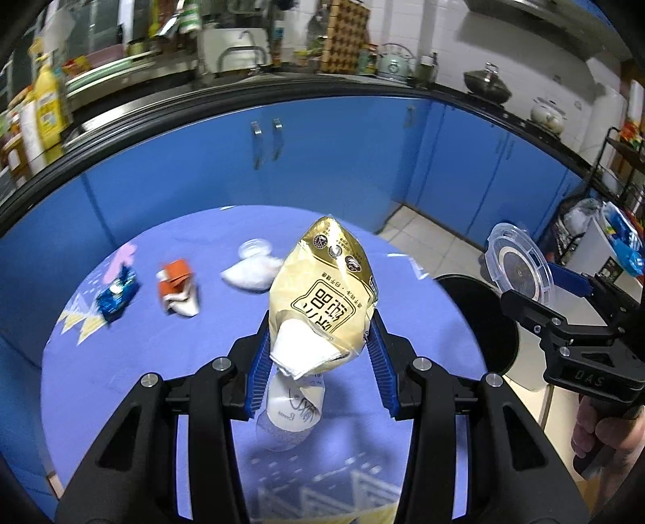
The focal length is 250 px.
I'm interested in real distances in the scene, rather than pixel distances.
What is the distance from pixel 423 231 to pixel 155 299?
56.25 inches

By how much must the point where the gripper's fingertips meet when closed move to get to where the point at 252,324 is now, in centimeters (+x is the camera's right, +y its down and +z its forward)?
(-7.4, 3.6, 12.6)

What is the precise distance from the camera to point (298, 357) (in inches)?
3.31

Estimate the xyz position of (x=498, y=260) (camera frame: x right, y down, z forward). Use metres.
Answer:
(0.134, 0.001, 0.154)

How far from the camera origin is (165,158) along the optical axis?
339 millimetres

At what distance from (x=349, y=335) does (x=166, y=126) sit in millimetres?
425

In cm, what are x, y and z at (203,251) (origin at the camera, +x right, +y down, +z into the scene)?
(-16.7, -1.1, 32.6)

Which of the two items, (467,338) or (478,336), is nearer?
(467,338)

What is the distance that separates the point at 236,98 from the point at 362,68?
123.0 cm

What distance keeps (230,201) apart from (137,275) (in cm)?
28.0

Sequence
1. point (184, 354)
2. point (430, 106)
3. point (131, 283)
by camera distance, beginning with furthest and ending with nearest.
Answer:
point (430, 106) > point (131, 283) > point (184, 354)

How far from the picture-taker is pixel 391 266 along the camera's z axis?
337 millimetres

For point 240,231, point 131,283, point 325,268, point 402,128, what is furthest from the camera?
point 402,128

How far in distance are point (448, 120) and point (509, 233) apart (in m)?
1.240

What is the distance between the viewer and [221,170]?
0.447 metres

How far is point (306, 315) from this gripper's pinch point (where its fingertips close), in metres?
0.039

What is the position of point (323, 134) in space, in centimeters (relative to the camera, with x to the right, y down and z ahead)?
(0.6, -34.1, 62.3)

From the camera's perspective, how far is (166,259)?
1.015 feet

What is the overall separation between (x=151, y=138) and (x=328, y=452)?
1.571ft

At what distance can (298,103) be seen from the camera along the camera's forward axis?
49.6cm

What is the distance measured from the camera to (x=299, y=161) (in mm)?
612

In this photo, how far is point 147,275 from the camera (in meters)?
0.284

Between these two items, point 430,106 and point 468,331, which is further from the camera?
point 430,106

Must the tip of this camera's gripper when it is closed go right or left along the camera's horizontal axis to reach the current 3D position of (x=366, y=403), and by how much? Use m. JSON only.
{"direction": "right", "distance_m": 0.043}

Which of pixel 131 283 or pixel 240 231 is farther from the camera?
pixel 240 231

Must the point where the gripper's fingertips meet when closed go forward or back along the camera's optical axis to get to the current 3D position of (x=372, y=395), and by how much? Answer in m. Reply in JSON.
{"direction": "forward", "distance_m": 0.081}

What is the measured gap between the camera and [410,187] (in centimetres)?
145.1
